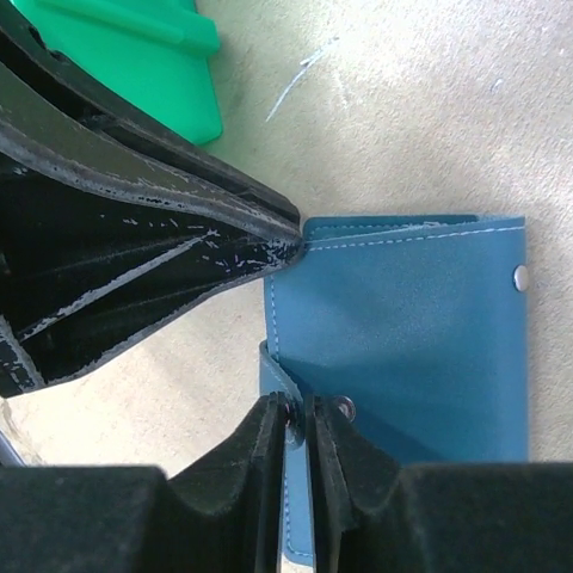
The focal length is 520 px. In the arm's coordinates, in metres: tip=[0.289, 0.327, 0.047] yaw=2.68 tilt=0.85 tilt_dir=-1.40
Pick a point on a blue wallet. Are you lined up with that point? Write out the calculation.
Blue wallet: pixel (396, 307)
Spot straight below the gripper: (320, 374)
Error right in the image ≈ 0.024 m
Error up in the image ≈ 0.023 m
Image right, in the arm's axes = (cos(yaw), sin(yaw)) = (cos(2.68), sin(2.68)) = (-0.895, 0.445)
Image up, in the arm's axes = (-sin(yaw), cos(yaw)) = (-0.445, -0.895)
Move = error right × image right + error up × image up = 0.024 × (-0.895, 0.445) + 0.023 × (-0.445, -0.895) = (-0.032, -0.010) m
Goal = tip + move = (0.289, 0.327) + (-0.032, -0.010) = (0.257, 0.317) m
Length of the move = √((-0.032)² + (-0.010)²) = 0.034 m
Lined up (within 0.02 m)? 0.034 ≥ 0.02, so no
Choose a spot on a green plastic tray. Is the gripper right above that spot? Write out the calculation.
Green plastic tray: pixel (140, 42)
Spot straight below the gripper: (320, 374)
Error right in the image ≈ -0.056 m
Error up in the image ≈ 0.101 m
Image right, in the arm's axes = (cos(yaw), sin(yaw)) = (cos(2.68), sin(2.68)) = (-0.895, 0.445)
Image up, in the arm's axes = (-sin(yaw), cos(yaw)) = (-0.445, -0.895)
Move = error right × image right + error up × image up = -0.056 × (-0.895, 0.445) + 0.101 × (-0.445, -0.895) = (0.005, -0.115) m
Goal = tip + move = (0.289, 0.327) + (0.005, -0.115) = (0.294, 0.212) m
Length of the move = √(0.005² + (-0.115)²) = 0.115 m
Lined up (within 0.02 m)? 0.115 ≥ 0.02, so no
